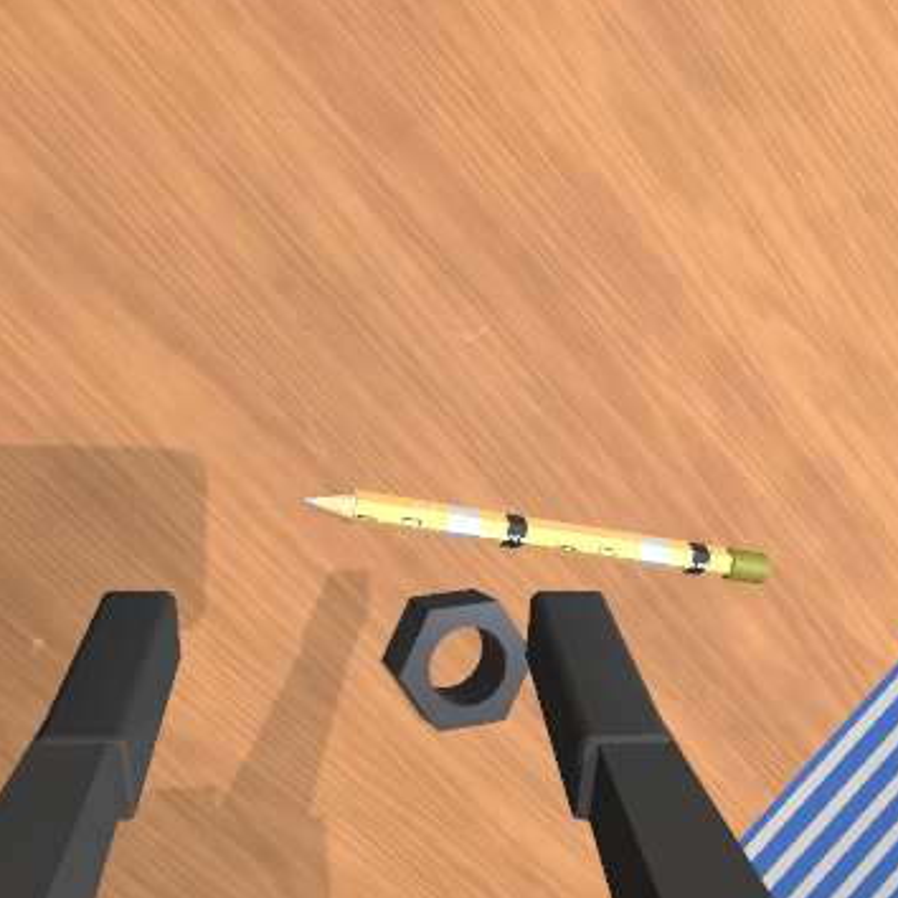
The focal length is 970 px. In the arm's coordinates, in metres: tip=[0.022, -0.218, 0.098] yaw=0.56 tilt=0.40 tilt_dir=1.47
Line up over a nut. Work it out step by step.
Nut: at (485, 678)
Spot straight below the gripper: (229, 514)
Gap right in the picture ≈ 0.066 m
Gap up in the picture ≈ -0.045 m
Picture right, in the arm's axes = (cos(yaw), sin(yaw)) = (cos(0.56), sin(0.56)) = (0.847, 0.531)
Picture up, in the arm's axes = (-sin(yaw), cos(yaw)) = (-0.531, 0.847)
Move = gap right · picture right + gap up · picture up = 0.066 · (0.847, 0.531) + (-0.045) · (-0.531, 0.847) = (0.080, -0.003) m
New position = tip + move = (0.022, -0.218) + (0.080, -0.003) = (0.102, -0.221) m
Length of the move = √(0.080² + (-0.003)²) = 0.080 m
Already lined up (within 0.02 m)? 0.080 ≥ 0.02, so no
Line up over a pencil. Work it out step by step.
Pencil: at (544, 536)
Spot straight below the gripper: (229, 514)
Gap right in the picture ≈ 0.082 m
Gap up in the picture ≈ -0.007 m
Picture right, in the arm's axes = (cos(yaw), sin(yaw)) = (cos(0.56), sin(0.56)) = (0.847, 0.531)
Picture up, in the arm's axes = (-sin(yaw), cos(yaw)) = (-0.531, 0.847)
Move = gap right · picture right + gap up · picture up = 0.082 · (0.847, 0.531) + (-0.007) · (-0.531, 0.847) = (0.073, 0.038) m
New position = tip + move = (0.022, -0.218) + (0.073, 0.038) = (0.095, -0.180) m
Length of the move = √(0.073² + 0.038²) = 0.082 m
Already lined up (within 0.02 m)? 0.082 ≥ 0.02, so no
